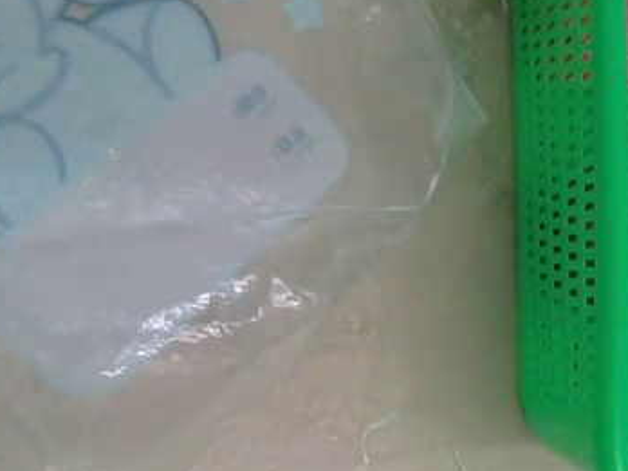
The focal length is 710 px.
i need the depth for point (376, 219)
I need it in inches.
12.1 in or so.

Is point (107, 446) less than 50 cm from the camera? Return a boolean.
true

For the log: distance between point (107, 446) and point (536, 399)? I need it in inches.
Just about 6.9 in.

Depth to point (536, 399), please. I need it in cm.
29.3 cm.

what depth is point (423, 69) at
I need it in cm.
Approximately 32.2 cm.

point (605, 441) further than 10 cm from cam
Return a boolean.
true

